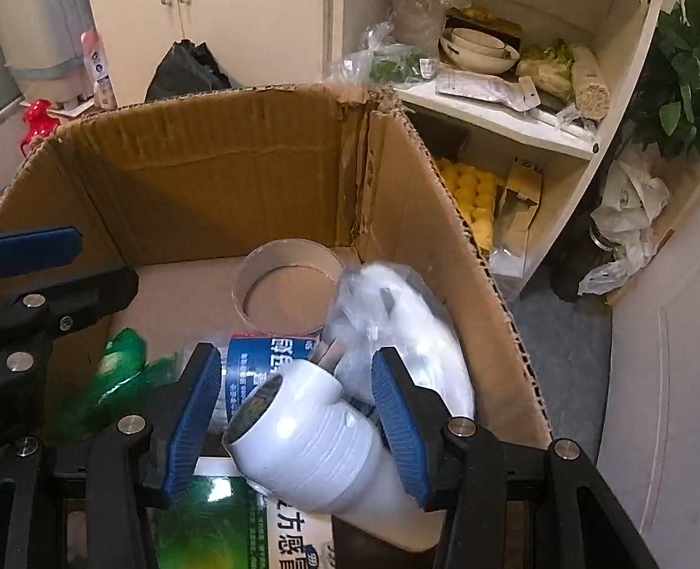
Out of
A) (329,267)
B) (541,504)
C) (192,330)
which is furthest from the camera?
(329,267)

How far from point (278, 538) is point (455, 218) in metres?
0.148

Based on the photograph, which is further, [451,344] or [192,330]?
[192,330]

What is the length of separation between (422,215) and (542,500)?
0.444 ft

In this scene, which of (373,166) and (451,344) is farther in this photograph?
(373,166)

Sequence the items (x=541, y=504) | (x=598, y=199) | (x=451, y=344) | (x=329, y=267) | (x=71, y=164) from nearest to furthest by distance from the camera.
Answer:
(x=541, y=504), (x=451, y=344), (x=71, y=164), (x=329, y=267), (x=598, y=199)

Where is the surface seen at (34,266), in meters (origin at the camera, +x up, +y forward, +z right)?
(0.005, 0.113, -0.127)

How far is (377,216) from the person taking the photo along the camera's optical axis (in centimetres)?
24.8

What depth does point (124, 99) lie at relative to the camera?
2.672 feet

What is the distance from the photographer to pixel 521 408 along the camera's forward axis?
0.347ft

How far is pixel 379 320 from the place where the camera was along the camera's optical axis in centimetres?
14.1

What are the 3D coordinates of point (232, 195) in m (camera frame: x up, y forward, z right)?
(0.061, 0.243, -0.080)

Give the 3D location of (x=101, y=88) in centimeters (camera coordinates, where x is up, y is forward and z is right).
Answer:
(55.1, 77.8, -68.7)

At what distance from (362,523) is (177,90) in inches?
28.29

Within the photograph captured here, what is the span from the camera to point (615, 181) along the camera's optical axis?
0.654 metres

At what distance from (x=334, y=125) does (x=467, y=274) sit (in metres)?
0.132

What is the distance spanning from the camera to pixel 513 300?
88.2 centimetres

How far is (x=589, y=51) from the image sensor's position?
1.792ft

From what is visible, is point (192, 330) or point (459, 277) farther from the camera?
point (192, 330)

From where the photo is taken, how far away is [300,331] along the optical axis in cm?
26.6

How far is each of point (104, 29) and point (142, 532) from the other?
106.0cm

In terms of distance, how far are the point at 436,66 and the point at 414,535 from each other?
2.264ft

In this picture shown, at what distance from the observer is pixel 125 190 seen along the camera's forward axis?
0.720ft
